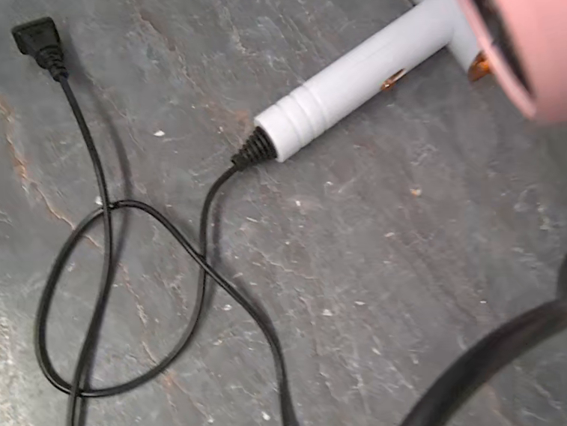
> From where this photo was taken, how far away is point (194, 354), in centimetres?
32.5 centimetres
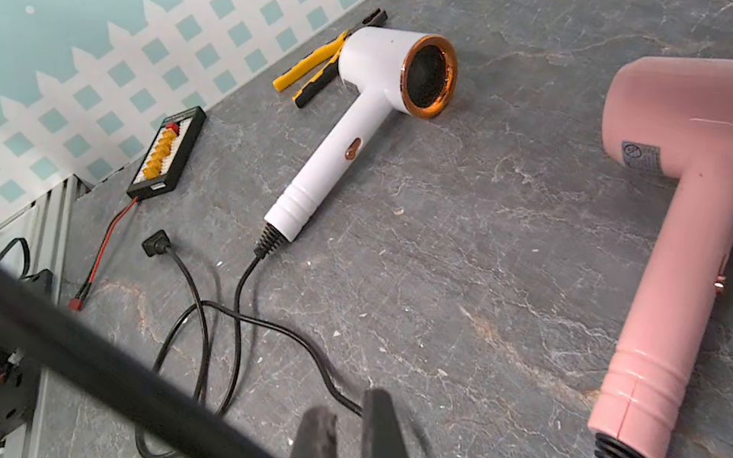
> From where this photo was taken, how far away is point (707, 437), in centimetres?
28.0 centimetres
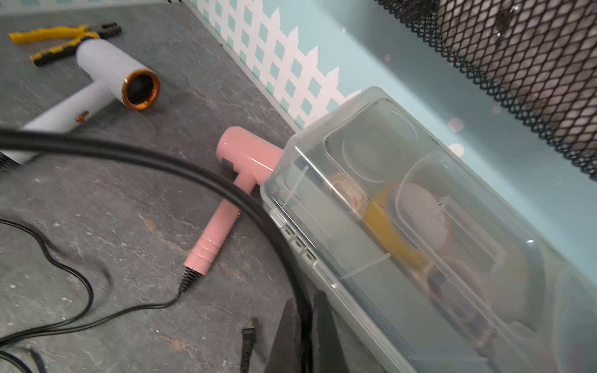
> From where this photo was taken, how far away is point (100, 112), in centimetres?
41.5 centimetres
